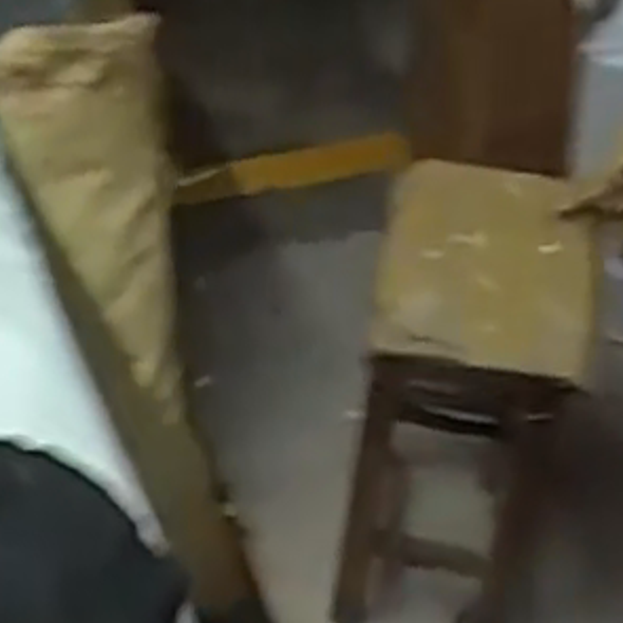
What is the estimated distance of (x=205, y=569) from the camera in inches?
67.61

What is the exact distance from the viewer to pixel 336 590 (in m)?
1.77

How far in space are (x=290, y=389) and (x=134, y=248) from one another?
58.6 centimetres

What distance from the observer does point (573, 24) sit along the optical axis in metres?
2.29

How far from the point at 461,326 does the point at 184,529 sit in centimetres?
51.3

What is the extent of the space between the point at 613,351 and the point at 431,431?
1.716 feet

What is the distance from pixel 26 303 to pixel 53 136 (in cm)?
47.7

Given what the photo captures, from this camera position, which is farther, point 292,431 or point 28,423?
point 292,431

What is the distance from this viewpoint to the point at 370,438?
187.8cm

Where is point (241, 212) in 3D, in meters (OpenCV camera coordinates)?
(-0.128, -0.182, 2.451)

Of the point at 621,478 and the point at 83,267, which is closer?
the point at 83,267

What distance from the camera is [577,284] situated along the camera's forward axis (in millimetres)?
1485

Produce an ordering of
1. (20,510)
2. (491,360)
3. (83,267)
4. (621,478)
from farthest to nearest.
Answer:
(621,478)
(83,267)
(491,360)
(20,510)

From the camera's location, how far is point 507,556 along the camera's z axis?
1819 millimetres

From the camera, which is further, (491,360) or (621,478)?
(621,478)

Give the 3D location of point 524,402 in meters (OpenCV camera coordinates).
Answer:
(0.224, 0.096, 1.403)

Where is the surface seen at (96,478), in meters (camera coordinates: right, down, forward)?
(-0.133, 0.103, 0.818)

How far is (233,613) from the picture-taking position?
1707 millimetres

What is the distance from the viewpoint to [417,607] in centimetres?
178.2

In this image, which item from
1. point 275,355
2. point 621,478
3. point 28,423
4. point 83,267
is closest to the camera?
point 28,423

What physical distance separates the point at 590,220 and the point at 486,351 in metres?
0.29

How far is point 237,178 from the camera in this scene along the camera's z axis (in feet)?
9.06

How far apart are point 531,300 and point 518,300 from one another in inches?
0.55
